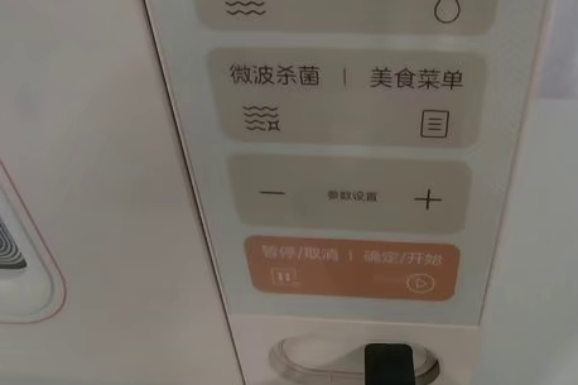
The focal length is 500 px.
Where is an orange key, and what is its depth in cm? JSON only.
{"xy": [352, 269], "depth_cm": 13.9}
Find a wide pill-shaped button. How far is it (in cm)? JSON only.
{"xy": [307, 356], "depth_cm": 16.7}
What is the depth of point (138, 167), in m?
0.124
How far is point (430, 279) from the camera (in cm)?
13.9
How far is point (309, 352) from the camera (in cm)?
16.6
